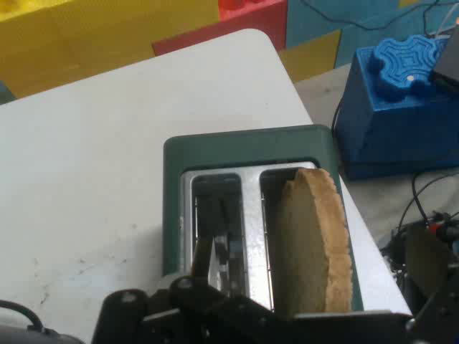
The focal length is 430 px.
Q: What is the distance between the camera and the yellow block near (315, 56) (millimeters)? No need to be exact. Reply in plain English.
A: The z-distance from the camera to the yellow block near (315, 56) is 1168 millimeters.
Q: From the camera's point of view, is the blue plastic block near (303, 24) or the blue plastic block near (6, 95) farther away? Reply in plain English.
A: From the camera's viewpoint, the farther of the blue plastic block near (6, 95) and the blue plastic block near (303, 24) is the blue plastic block near (303, 24).
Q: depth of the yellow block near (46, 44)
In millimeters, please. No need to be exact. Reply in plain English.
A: The yellow block near (46, 44) has a depth from the camera of 820 millimeters.
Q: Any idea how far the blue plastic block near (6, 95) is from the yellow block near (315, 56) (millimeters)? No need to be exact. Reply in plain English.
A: The estimated distance from the yellow block near (315, 56) to the blue plastic block near (6, 95) is 754 millimeters.
